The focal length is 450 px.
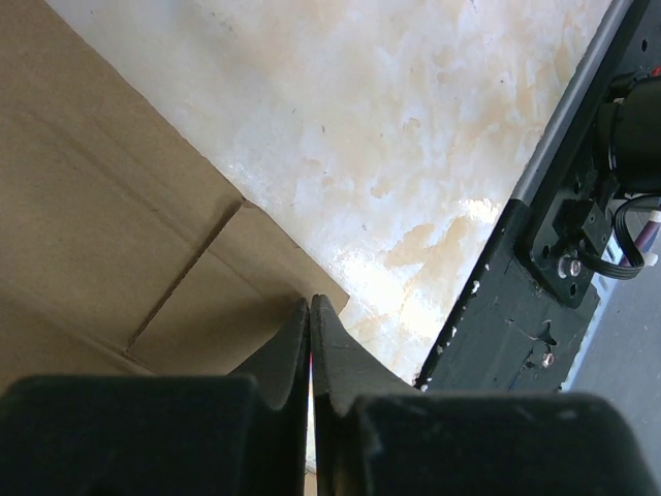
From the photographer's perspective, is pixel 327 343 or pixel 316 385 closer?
pixel 316 385

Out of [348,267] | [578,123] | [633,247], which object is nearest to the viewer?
[348,267]

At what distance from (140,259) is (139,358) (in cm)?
2.9

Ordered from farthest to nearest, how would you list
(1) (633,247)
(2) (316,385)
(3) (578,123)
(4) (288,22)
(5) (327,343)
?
(1) (633,247) > (3) (578,123) > (4) (288,22) > (5) (327,343) > (2) (316,385)

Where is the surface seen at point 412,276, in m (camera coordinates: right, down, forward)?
(0.034, 0.012, 0.190)

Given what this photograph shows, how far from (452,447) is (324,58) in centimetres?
14.0

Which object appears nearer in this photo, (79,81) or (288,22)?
(79,81)

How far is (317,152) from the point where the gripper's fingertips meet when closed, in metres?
0.052

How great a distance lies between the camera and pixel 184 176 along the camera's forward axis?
0.124 metres

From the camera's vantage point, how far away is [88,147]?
0.109m

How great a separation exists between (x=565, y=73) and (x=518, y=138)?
52mm

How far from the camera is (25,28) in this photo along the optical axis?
0.098m

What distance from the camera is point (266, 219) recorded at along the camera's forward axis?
143mm

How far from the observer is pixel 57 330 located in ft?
0.365

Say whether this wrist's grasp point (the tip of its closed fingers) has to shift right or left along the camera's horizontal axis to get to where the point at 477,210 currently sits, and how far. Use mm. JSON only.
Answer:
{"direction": "right", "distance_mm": 74}

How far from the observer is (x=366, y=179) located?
16.7cm

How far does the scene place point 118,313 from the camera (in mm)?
119

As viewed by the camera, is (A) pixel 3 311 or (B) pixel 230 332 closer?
(A) pixel 3 311

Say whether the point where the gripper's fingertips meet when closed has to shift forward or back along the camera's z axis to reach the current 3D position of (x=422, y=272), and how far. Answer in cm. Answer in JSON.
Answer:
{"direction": "forward", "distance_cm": 4.4}

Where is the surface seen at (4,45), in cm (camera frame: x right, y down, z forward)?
(-7.3, -4.5, 9.6)

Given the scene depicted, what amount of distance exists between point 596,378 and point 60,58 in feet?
1.125

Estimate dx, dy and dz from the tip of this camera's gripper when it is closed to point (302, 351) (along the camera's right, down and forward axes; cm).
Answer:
(0.0, 0.4, -4.9)

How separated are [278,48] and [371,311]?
10.2cm

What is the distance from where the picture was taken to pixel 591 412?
0.033 meters

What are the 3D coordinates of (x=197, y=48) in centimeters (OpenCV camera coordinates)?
(-3.7, -5.6, 12.3)

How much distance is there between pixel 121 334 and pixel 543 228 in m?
0.199

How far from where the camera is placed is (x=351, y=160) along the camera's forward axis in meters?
0.161
